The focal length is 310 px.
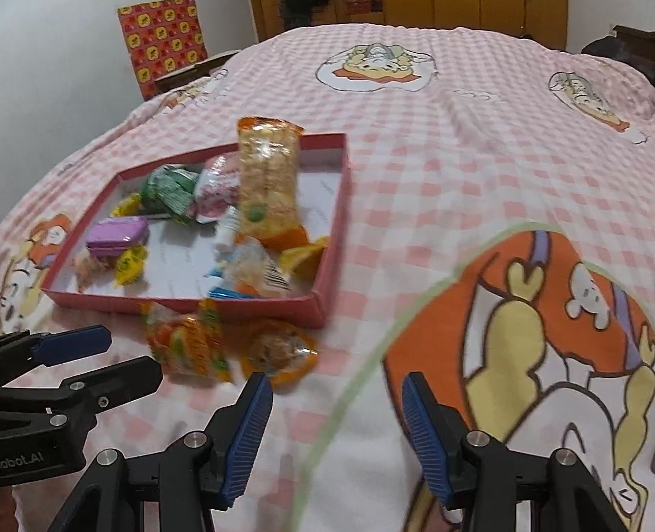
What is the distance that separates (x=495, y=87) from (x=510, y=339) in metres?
0.601

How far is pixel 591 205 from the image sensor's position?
21.9 centimetres

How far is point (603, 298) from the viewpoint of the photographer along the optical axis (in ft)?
0.464

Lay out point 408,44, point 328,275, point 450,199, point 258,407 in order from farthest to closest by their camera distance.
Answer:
point 408,44 → point 450,199 → point 328,275 → point 258,407

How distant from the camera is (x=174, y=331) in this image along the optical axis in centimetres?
16.1

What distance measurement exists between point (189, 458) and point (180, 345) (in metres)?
0.108

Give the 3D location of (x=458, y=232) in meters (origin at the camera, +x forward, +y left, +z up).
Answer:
(0.201, -0.090, 0.025)

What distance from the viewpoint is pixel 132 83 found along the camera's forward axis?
1.528 meters

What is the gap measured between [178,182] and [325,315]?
0.564ft

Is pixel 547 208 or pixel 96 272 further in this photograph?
pixel 96 272

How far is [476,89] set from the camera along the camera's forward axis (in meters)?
0.499

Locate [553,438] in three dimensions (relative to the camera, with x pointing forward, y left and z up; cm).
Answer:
(10.1, -10.7, -7.8)

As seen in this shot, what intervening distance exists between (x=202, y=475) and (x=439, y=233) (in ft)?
0.643

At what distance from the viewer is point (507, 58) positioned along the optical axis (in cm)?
58.0

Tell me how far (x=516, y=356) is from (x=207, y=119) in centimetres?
55.6

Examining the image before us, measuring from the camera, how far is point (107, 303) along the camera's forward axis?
0.189 meters

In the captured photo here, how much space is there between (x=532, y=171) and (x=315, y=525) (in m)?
0.344

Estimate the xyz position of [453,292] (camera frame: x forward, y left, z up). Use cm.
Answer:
(17.4, -7.4, -1.5)

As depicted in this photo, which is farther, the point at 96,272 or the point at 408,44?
the point at 408,44

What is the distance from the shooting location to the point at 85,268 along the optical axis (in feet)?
0.754

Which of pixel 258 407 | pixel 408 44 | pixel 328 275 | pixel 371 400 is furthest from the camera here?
pixel 408 44

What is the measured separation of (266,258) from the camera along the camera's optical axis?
6.86 inches

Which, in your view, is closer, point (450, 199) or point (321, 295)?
point (321, 295)
